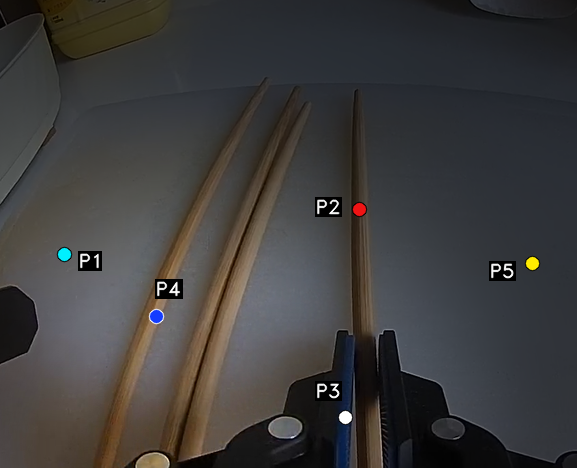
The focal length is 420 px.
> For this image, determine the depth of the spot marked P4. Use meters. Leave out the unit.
0.154
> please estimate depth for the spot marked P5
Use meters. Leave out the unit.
0.135
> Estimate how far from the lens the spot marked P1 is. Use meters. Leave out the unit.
0.190
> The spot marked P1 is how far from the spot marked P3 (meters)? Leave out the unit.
0.168
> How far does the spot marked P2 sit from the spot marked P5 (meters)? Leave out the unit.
0.071
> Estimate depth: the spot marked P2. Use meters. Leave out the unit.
0.165
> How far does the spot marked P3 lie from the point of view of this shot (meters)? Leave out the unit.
0.081
